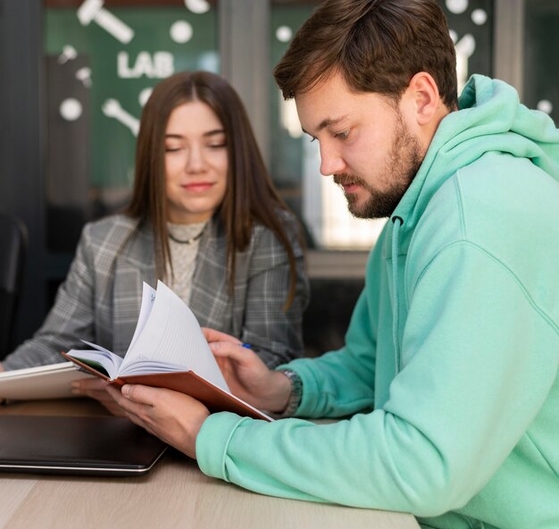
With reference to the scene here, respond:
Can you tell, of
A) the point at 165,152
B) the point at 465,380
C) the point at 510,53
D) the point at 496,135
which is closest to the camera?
the point at 465,380

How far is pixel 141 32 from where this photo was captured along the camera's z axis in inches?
119

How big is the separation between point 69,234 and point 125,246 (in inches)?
48.9

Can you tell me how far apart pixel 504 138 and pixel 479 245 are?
249mm

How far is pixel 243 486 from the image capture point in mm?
914

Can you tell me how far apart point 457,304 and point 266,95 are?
2.27m

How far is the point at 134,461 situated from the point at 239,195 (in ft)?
3.25

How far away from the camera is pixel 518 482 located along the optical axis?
95 centimetres

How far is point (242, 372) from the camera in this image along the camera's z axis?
1.28 meters

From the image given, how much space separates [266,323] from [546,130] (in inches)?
35.9

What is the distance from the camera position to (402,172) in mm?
1115

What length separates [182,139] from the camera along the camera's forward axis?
1.84 meters

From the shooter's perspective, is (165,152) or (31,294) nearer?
(165,152)

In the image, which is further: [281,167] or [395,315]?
[281,167]

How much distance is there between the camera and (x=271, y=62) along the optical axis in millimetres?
3004

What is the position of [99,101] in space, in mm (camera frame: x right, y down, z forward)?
(-711, -644, 3051)

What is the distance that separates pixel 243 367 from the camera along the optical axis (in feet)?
4.19

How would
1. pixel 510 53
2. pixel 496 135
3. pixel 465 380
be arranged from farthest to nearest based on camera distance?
pixel 510 53 > pixel 496 135 > pixel 465 380

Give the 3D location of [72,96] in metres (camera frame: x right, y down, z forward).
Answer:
(-0.82, -0.66, 3.06)

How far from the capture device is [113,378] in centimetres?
100

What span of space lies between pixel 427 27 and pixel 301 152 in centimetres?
193

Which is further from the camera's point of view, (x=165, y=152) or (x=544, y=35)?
(x=544, y=35)

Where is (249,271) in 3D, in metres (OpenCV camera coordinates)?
(-0.07, 0.02, 1.91)
